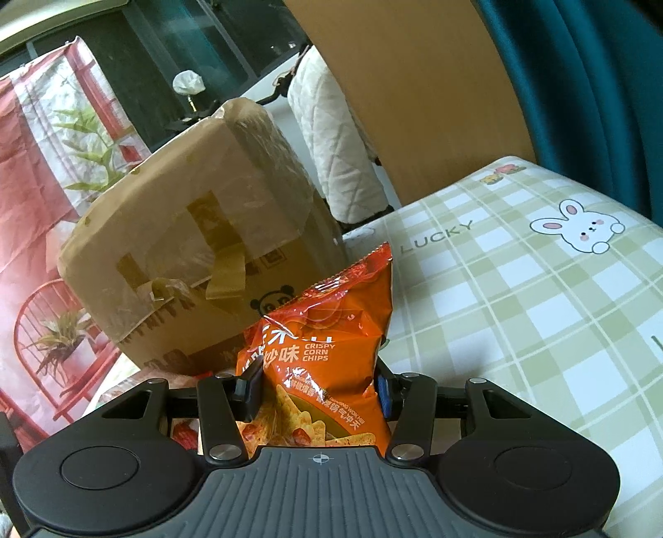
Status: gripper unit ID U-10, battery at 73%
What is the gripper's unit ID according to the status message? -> The gripper's unit ID is U-10.
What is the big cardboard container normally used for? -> It is normally used for packing, storing or shipping goods.
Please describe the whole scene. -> A black gripper is at the bottom of the view, with a shiny packet of crisp corn chips between its fingers. Behind it are a taped cardboard box and a surface with a checked cover showing a cartoon rabbit. A pink patterned cloth, a dark window, a wooden panel and a teal curtain are in the background.
For the table at (518, 290) and pixel (54, 356), which is farther from the camera? -> pixel (54, 356)
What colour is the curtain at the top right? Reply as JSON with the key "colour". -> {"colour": "teal"}
